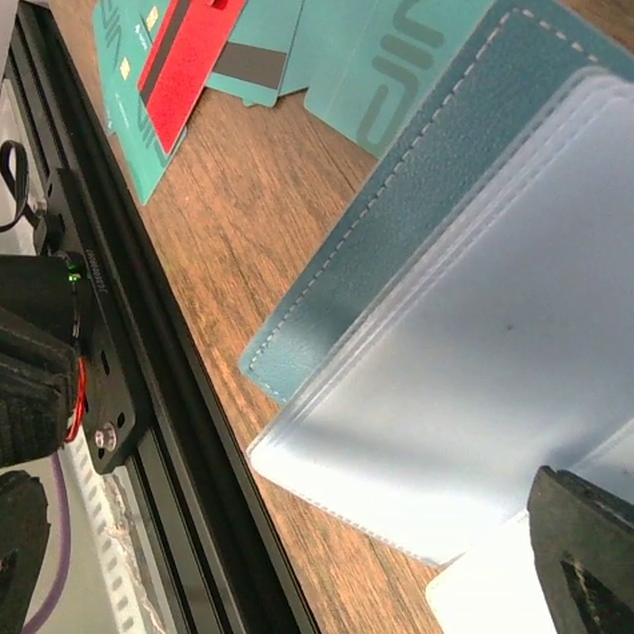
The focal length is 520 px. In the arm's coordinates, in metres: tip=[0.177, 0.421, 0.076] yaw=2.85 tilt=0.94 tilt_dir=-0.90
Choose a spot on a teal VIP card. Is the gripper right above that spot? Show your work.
Teal VIP card: pixel (369, 94)
Spot straight below the gripper: (350, 484)
Gap right in the image ≈ -0.026 m (as if seen from straight overhead; perspective puts the point's pixel right of the landing spot)
Gap up in the image ≈ 0.103 m
Image right, in the arm's axes = (cos(yaw), sin(yaw)) = (cos(2.85), sin(2.85)) = (-0.958, 0.287)
Image up, in the arm's axes = (-sin(yaw), cos(yaw)) = (-0.287, -0.958)
Move = gap right * image right + gap up * image up = -0.026 * (-0.958, 0.287) + 0.103 * (-0.287, -0.958) = (-0.005, -0.106) m
Target = tip + move = (0.177, 0.421) + (-0.005, -0.106) = (0.172, 0.315) m
Length of the move = sqrt((-0.005)^2 + (-0.106)^2) = 0.106 m
Lined up (within 0.02 m)? 0.106 >= 0.02, so no
